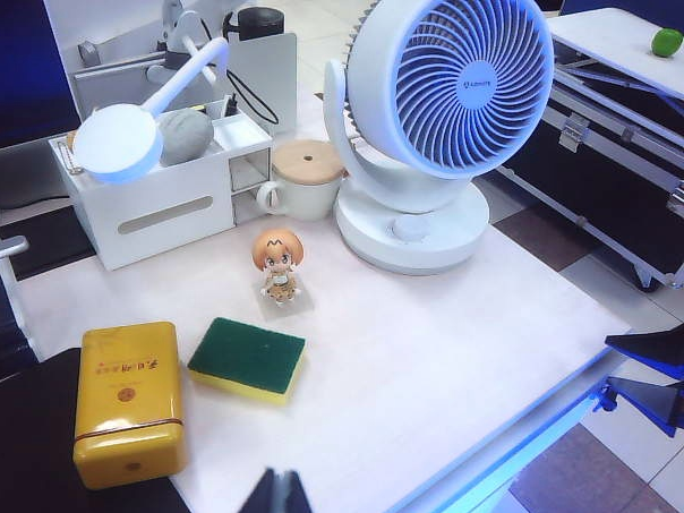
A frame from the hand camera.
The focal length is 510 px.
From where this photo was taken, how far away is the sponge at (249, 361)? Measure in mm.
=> In this image, the depth of the sponge at (249, 361) is roughly 520mm.
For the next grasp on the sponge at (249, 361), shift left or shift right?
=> Relative to the end effector, the sponge at (249, 361) falls on the left.
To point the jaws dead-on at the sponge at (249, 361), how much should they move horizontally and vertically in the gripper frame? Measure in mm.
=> The alignment correction needed for the sponge at (249, 361) in the tool frame is 77mm to the left and 251mm down.
